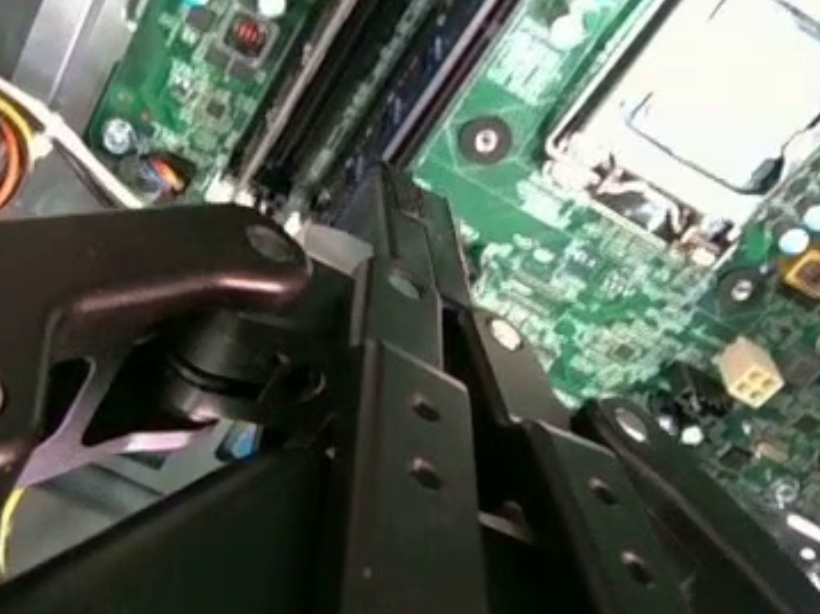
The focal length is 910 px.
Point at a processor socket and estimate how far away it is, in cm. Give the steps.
Pixel: (754, 49)
Opposite edges: (626, 28), (814, 150)
Size in the image = √((814 − 626)² + (150 − 28)²) = 224 px
Actual size ≈ 5.0 cm
Distance from the camera = focal length × actual size ÷ size in the image = 910 × 5.0 ÷ 224 = 20.3 cm
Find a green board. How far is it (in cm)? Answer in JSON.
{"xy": [188, 104], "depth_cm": 20.8}
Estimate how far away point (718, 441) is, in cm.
24.7
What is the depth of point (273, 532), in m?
0.08
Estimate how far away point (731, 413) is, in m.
0.24
